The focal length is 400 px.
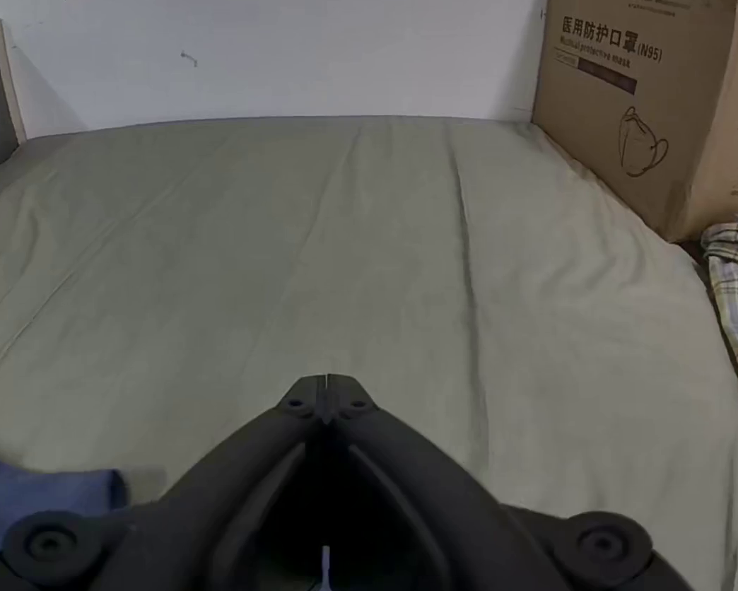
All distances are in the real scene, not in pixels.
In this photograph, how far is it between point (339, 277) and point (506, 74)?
32.41 inches

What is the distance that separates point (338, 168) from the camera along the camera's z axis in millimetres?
688

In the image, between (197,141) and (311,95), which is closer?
(197,141)

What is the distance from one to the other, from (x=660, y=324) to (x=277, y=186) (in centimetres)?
59.4

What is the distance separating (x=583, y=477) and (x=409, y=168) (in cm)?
57.1

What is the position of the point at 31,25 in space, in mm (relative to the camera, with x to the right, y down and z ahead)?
(-898, -675, 626)

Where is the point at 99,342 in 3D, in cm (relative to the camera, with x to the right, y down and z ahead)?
(-27.5, 6.1, 35.6)

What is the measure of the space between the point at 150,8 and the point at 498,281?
96.8 centimetres

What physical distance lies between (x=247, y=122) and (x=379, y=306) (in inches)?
26.73

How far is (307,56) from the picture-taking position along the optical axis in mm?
836

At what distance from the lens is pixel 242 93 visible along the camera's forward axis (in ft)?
2.873

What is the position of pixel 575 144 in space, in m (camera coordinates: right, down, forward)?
(0.492, -0.327, 0.818)

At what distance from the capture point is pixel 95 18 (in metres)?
0.669

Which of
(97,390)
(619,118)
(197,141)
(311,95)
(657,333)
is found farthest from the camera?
(311,95)

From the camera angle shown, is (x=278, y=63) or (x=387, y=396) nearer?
(x=387, y=396)

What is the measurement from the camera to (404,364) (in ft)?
1.236

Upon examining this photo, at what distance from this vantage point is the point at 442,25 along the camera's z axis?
2.678 ft

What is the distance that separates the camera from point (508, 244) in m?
0.531

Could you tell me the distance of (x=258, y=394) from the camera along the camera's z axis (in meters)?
0.341

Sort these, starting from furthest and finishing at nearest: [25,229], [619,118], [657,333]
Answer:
[619,118] → [25,229] → [657,333]

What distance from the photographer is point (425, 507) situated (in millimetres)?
67

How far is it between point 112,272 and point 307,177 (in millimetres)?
360

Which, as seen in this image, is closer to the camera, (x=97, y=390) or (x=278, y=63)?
(x=97, y=390)
